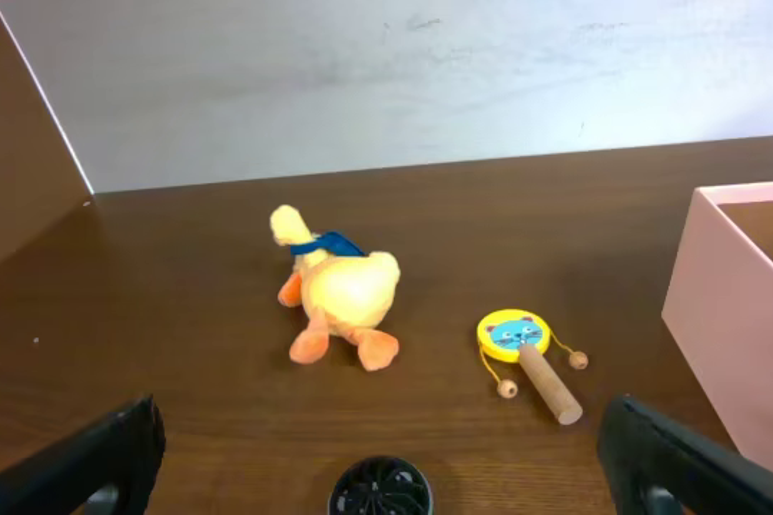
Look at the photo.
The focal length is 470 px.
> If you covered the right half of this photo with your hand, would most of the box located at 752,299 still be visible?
no
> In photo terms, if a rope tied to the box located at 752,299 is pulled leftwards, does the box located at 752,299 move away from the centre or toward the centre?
toward the centre
